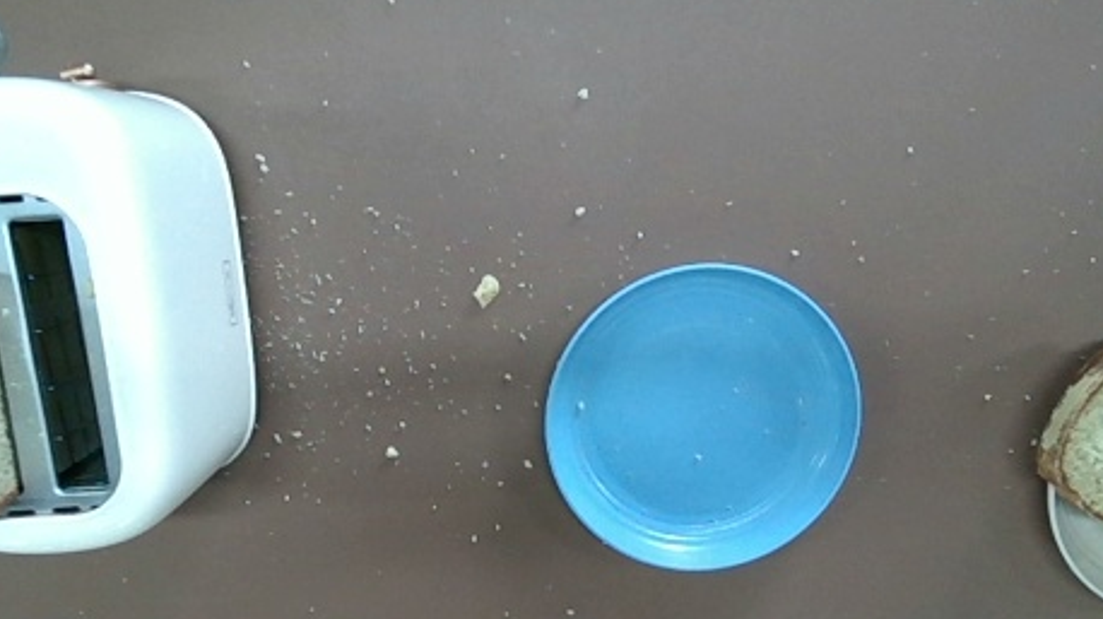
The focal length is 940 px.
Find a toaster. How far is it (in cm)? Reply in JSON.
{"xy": [83, 191], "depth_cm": 41.0}
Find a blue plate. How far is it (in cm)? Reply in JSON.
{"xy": [704, 401], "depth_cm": 59.6}
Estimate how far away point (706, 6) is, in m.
0.55
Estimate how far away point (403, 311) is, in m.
0.59
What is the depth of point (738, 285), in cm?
56.9
